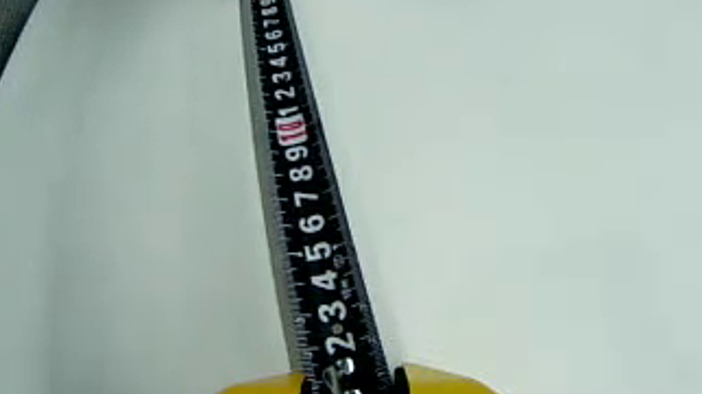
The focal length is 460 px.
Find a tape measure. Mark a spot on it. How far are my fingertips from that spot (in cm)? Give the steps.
Where the fingertips would meet: at (354, 364), depth ≈ 12.5 cm
Tape measure: at (330, 318), depth ≈ 12.9 cm
Forward = object depth - fingertip depth = 12.9 - 12.5 = 0.4 cm
Right of the fingertips ≈ -0.7 cm
Down from the fingertips ≈ -1.4 cm
Straight-line distance = √(forward² + right² + down²) = √(0.4² + (-0.7)² + (-1.4)²) = 1.6 cm
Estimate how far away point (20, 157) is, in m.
0.191
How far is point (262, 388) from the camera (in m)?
0.091
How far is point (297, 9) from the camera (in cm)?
23.6
